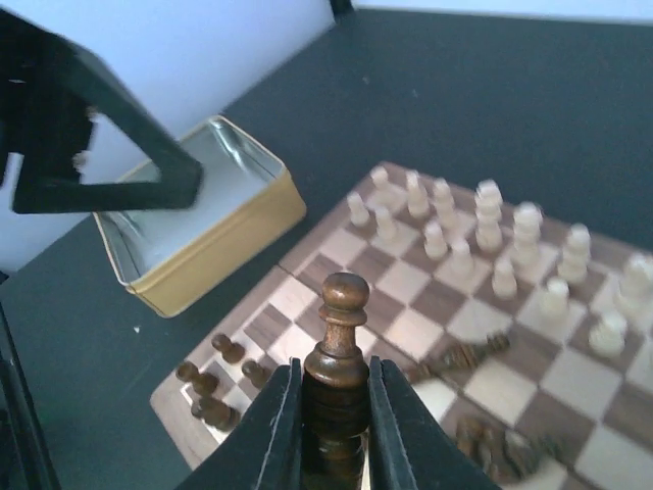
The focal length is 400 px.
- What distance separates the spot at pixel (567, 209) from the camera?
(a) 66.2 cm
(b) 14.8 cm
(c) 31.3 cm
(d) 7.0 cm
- (c)
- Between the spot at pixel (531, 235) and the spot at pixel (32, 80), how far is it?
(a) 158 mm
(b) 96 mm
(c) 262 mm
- (c)
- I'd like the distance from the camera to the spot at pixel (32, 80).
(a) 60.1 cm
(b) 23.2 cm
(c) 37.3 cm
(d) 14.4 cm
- (d)
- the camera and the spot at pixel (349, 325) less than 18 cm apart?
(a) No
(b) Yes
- (b)
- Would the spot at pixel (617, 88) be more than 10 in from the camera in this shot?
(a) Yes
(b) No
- (a)
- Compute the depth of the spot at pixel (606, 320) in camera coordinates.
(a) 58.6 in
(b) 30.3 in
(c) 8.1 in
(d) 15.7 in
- (c)
